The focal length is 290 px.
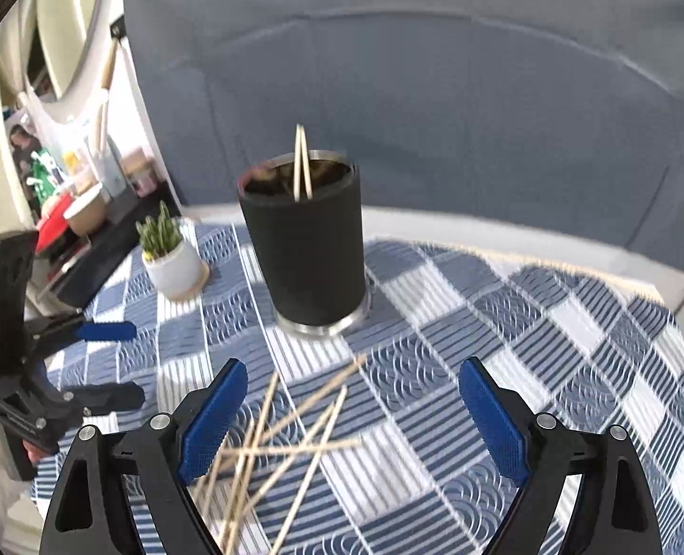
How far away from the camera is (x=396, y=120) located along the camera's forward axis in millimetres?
350

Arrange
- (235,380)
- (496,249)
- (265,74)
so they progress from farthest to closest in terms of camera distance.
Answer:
(496,249)
(265,74)
(235,380)

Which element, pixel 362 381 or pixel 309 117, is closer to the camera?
pixel 362 381

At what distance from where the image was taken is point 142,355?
30.2cm

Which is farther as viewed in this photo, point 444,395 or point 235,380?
point 444,395

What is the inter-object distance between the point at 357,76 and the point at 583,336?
43.6cm

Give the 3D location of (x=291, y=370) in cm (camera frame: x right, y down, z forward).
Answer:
(-5.2, 9.4, 28.2)

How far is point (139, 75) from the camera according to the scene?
0.360 m

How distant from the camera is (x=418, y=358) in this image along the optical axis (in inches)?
10.98

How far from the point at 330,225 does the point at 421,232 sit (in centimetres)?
27.2

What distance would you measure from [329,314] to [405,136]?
26.4 centimetres

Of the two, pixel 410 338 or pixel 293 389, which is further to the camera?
pixel 410 338

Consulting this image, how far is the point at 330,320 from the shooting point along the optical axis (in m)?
0.297

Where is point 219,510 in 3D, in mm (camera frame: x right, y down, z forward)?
(-110, 203, 178)

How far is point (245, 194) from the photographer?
0.707ft

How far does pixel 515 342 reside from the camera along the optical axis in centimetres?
27.3

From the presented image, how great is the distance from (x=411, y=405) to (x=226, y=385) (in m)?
0.197

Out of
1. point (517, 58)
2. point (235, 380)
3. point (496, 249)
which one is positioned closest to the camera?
point (235, 380)

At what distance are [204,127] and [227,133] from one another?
51mm

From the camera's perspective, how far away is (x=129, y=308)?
36.5cm

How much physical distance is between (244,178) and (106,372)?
0.318 m

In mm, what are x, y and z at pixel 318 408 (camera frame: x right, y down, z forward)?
(-23, 121, 251)

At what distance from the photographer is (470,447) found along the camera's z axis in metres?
0.206
